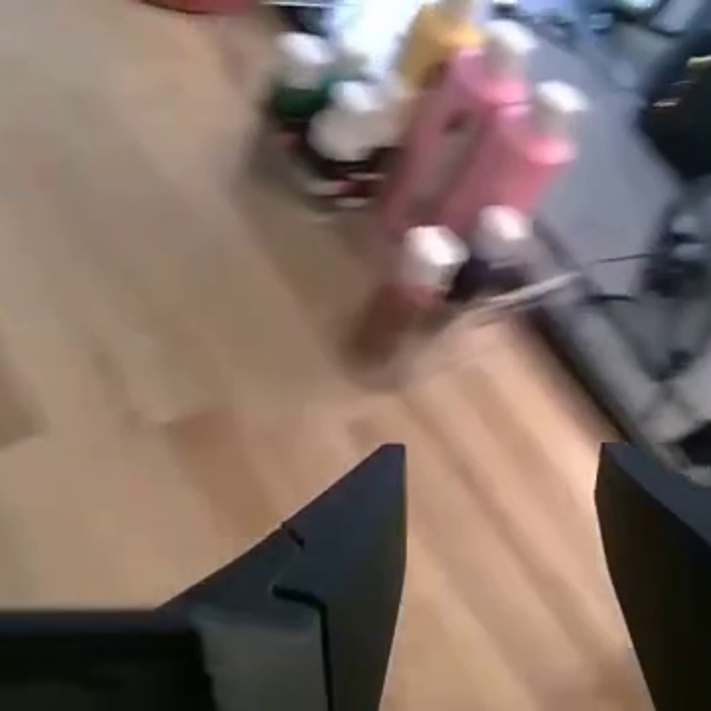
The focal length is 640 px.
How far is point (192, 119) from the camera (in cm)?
45.4
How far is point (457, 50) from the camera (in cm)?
39.7
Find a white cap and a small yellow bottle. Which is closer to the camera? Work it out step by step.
White cap: at (431, 257), depth ≈ 33.7 cm
Small yellow bottle: at (445, 32), depth ≈ 39.5 cm
Comparison: 33.7 < 39.5
Closer: white cap
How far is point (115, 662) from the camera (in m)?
0.034
